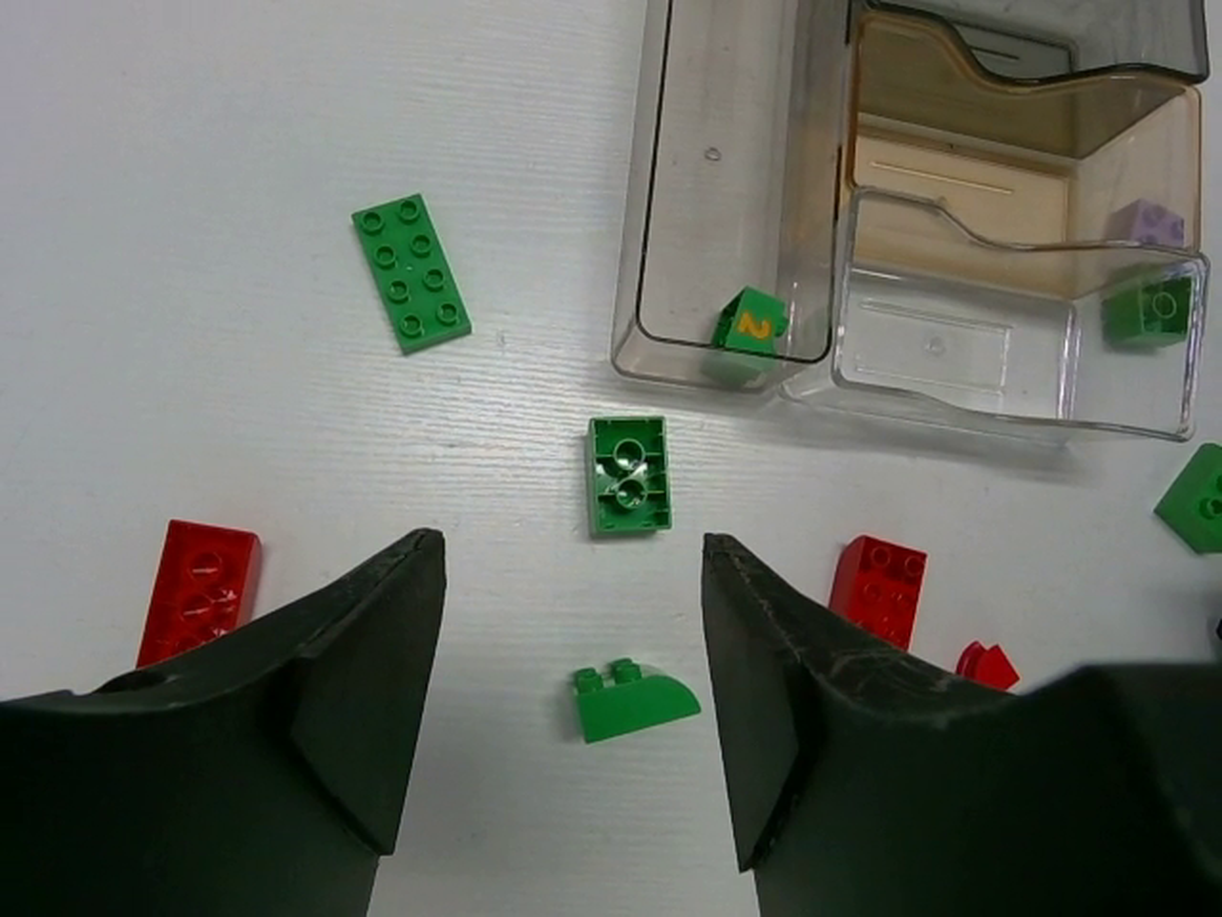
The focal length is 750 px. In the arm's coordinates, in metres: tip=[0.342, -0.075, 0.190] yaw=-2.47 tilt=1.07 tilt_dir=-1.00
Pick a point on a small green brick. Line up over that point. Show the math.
Small green brick: at (631, 474)
Spot straight below the gripper: (511, 575)
Offset right in the image ≈ 0.049 m
Offset up in the image ≈ 0.043 m
Image right, in the arm's axes = (cos(yaw), sin(yaw)) = (cos(-2.47), sin(-2.47)) = (-0.783, -0.622)
Image up, in the arm's axes = (-sin(yaw), cos(yaw)) = (0.622, -0.783)
Move = offset right × image right + offset up × image up = 0.049 × (-0.783, -0.622) + 0.043 × (0.622, -0.783) = (-0.012, -0.064) m
Goal = tip + move = (0.342, -0.075) + (-0.012, -0.064) = (0.330, -0.139) m
Distance to move = √((-0.012)² + (-0.064)²) = 0.065 m
Lined up to begin with (within 0.02 m)? 0.065 ≥ 0.02, so no
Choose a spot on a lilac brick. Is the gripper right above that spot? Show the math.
Lilac brick: at (1146, 220)
Spot straight below the gripper: (511, 575)
Offset right in the image ≈ 0.282 m
Offset up in the image ≈ 0.162 m
Image right, in the arm's axes = (cos(yaw), sin(yaw)) = (cos(-2.47), sin(-2.47)) = (-0.783, -0.622)
Image up, in the arm's axes = (-sin(yaw), cos(yaw)) = (0.622, -0.783)
Move = offset right × image right + offset up × image up = 0.282 × (-0.783, -0.622) + 0.162 × (0.622, -0.783) = (-0.120, -0.302) m
Goal = tip + move = (0.342, -0.075) + (-0.120, -0.302) = (0.222, -0.377) m
Distance to move = √((-0.120)² + (-0.302)²) = 0.325 m
Lined up (within 0.02 m)? 0.325 ≥ 0.02, so no
